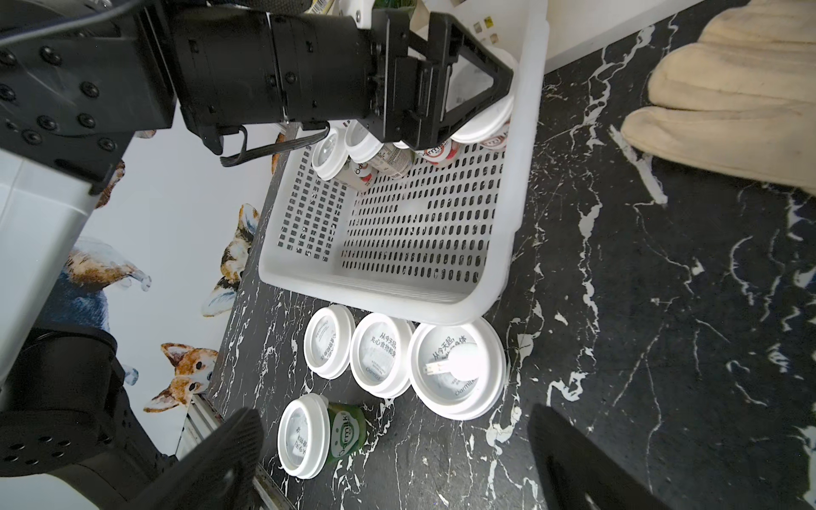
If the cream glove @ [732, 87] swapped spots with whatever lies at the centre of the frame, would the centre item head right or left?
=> right
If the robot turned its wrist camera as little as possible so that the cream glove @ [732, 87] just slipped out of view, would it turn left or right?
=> left
